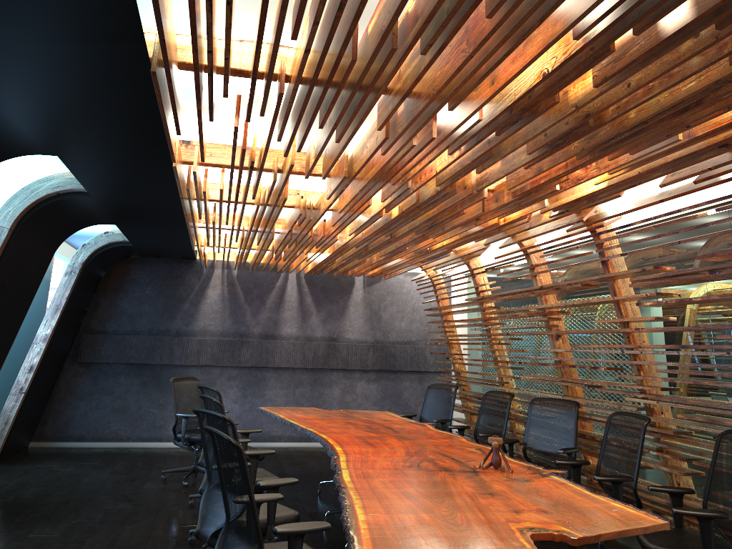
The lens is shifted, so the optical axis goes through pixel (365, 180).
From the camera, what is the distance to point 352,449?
538cm

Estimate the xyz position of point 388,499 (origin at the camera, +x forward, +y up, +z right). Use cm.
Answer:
(366, -186, 13)

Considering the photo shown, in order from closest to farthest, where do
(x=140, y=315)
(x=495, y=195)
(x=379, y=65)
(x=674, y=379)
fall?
(x=379, y=65)
(x=674, y=379)
(x=495, y=195)
(x=140, y=315)

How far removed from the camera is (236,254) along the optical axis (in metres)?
10.3

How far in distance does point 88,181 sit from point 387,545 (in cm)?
419

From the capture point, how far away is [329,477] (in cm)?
823

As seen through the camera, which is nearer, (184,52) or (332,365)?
(184,52)

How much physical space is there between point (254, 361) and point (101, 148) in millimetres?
7035

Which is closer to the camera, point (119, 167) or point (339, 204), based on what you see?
point (119, 167)

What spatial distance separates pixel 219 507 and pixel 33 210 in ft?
11.7

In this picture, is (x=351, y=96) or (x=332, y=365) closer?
(x=351, y=96)

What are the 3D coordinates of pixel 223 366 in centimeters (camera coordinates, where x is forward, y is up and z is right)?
(1071, -317, -244)

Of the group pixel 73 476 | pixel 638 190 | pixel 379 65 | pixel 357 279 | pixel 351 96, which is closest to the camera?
pixel 379 65

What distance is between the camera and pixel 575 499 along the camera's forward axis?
150 inches

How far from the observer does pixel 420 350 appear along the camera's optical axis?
37.8 feet

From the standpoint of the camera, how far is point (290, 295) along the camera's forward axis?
11271mm

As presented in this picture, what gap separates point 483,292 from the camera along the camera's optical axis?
26.4 ft

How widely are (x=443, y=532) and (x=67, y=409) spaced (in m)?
8.92

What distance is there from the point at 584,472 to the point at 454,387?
7.38ft

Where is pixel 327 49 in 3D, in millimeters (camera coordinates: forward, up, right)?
(2707, 565, -168)

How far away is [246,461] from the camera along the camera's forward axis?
308 centimetres

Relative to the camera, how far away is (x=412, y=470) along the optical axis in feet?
14.9

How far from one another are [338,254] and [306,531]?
5.86 m
